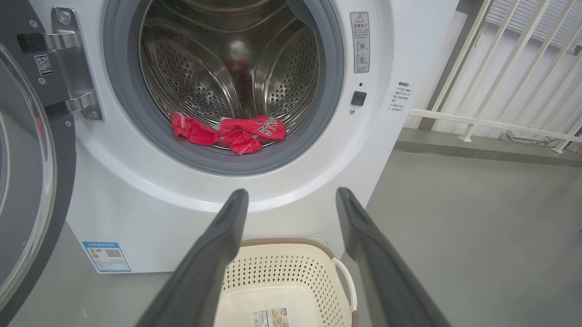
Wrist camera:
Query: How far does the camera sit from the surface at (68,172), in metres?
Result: 0.281 m
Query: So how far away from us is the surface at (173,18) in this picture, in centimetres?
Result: 49.8 cm
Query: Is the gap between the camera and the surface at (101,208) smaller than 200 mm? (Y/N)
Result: N
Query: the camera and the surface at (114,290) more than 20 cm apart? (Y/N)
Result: Y
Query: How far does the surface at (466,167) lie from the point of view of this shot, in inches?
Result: 50.6 in
